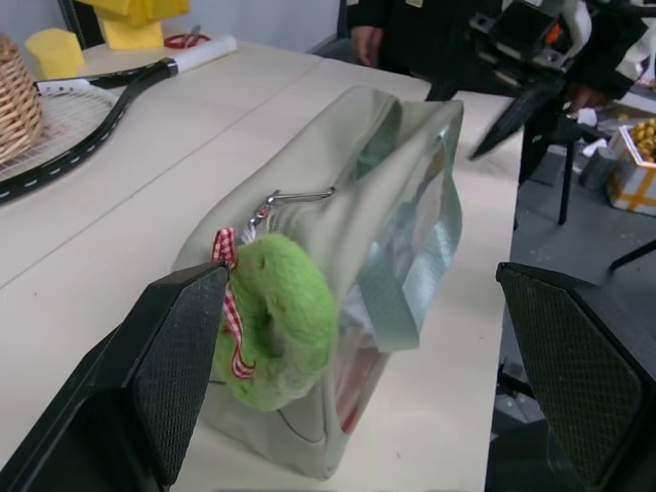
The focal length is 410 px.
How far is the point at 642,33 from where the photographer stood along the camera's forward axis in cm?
31.6

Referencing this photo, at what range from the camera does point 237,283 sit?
14.0cm

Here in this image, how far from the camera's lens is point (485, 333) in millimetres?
323

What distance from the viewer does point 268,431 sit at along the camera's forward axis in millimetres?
208

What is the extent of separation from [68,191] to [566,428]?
472 millimetres

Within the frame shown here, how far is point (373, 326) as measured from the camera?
20.5 centimetres

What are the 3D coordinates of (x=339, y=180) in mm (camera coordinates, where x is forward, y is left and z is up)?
(224, -7, 36)

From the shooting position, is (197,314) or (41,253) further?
(41,253)

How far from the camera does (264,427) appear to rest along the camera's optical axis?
20.7 centimetres

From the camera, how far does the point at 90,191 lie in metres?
0.417

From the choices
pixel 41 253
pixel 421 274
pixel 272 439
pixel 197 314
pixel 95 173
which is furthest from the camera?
pixel 95 173

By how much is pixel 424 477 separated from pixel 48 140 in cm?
51.9

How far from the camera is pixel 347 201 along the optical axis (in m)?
0.172

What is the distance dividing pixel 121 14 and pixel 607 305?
84.3 centimetres

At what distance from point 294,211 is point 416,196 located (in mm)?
95

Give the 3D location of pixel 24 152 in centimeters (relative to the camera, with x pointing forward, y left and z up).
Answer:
(43.6, 33.2, 10.3)

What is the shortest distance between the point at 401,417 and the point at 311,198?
0.169 m

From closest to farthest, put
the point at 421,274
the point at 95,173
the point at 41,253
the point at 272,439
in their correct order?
the point at 272,439 < the point at 421,274 < the point at 41,253 < the point at 95,173

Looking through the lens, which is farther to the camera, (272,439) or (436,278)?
(436,278)

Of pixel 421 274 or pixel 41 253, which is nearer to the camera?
pixel 421 274

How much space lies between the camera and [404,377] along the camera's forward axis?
287mm

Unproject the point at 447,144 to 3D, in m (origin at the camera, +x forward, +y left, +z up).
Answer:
(0.239, -0.072, 0.061)

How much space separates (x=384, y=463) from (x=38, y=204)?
1.297 feet
